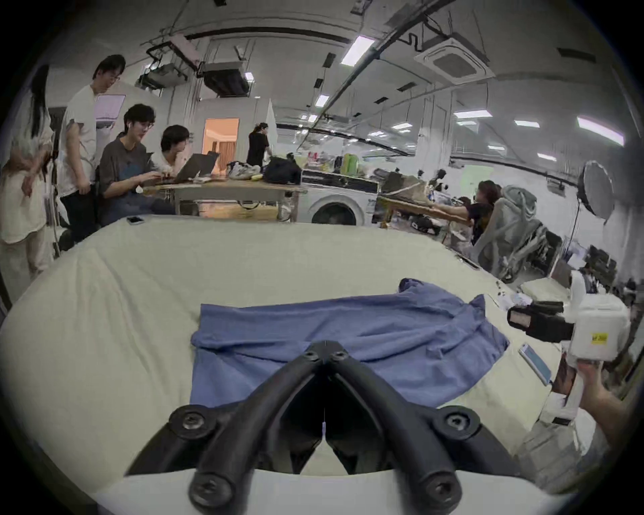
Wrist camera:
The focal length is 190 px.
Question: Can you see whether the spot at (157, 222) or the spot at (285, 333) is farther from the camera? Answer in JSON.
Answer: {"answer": "spot at (157, 222)"}

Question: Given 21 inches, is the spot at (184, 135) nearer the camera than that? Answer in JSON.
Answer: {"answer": false}

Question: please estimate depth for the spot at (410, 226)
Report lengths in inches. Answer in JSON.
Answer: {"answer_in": 167.4}

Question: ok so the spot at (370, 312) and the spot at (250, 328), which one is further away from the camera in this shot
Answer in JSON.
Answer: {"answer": "spot at (370, 312)"}

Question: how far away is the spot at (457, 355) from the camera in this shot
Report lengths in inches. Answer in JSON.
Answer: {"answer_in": 11.3}

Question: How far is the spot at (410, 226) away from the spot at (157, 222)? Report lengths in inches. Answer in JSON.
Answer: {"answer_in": 182.3}

